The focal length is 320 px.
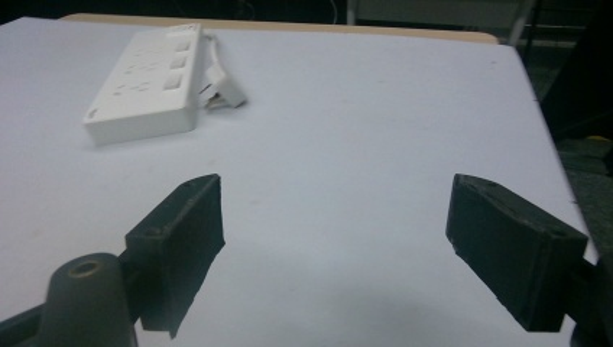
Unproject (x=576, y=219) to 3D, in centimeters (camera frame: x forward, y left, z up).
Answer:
(18.7, -16.2, -2.8)

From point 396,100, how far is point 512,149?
4.12 inches

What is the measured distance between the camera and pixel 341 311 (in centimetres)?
15.8

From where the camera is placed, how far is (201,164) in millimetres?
247

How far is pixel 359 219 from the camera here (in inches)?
7.82

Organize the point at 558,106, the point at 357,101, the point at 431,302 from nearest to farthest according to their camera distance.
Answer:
the point at 431,302 → the point at 357,101 → the point at 558,106

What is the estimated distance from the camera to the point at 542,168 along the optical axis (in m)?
0.22

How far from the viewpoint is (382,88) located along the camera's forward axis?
0.31 metres

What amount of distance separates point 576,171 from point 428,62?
1112 millimetres

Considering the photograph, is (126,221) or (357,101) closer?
(126,221)

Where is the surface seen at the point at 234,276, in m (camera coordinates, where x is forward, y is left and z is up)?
(0.175, 0.040, -0.058)

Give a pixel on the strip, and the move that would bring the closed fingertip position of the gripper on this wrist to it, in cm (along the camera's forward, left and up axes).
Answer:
(148, 81), offset (19.0, 16.1, 9.5)

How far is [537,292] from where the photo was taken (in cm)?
6.6

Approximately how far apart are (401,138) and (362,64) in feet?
0.44

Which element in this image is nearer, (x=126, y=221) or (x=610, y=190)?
(x=126, y=221)

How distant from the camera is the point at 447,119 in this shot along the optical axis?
26.8 cm

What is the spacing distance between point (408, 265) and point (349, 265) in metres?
0.03

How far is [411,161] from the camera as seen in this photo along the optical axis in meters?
0.23
